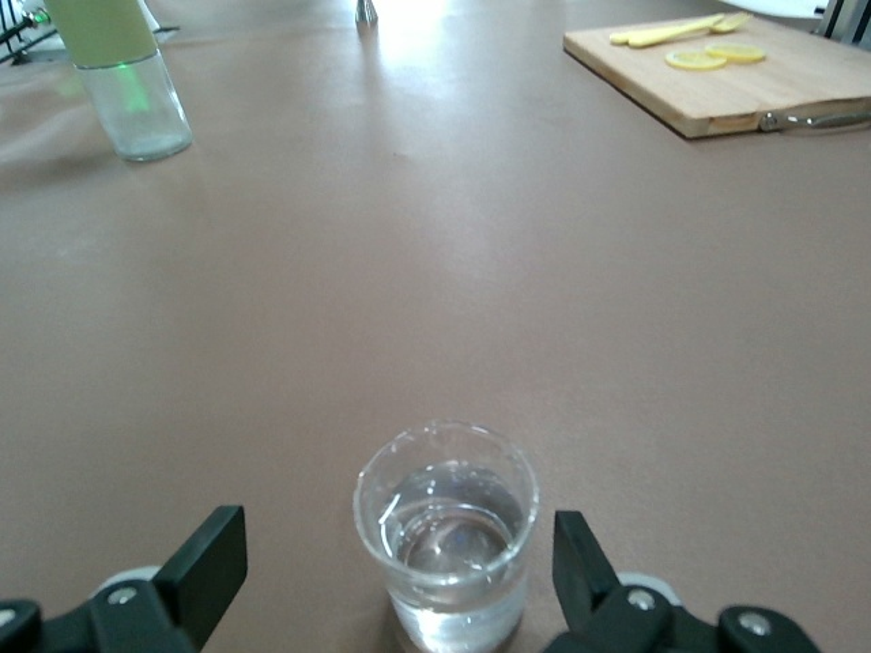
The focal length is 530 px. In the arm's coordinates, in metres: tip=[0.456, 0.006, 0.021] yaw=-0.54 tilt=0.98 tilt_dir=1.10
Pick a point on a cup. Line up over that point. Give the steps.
Cup: pixel (447, 535)
Going straight down, the gripper lands at: (404, 520)
Offset right in the picture ≈ 0.013 m
Offset up in the picture ≈ -0.003 m
Picture right, in the arm's axes = (cos(yaw), sin(yaw)) = (cos(-0.54), sin(-0.54)) = (0.858, -0.514)
Picture up, in the arm's axes = (-sin(yaw), cos(yaw)) = (0.514, 0.858)
Move = offset right × picture right + offset up × picture up = 0.013 × (0.858, -0.514) + (-0.003) × (0.514, 0.858) = (0.010, -0.009) m
New position = tip + move = (0.456, 0.006) + (0.010, -0.009) = (0.466, -0.003) m
Distance to move = √(0.010² + (-0.009)²) = 0.013 m
Lined up to begin with (within 0.02 m)? 0.013 < 0.02, so yes
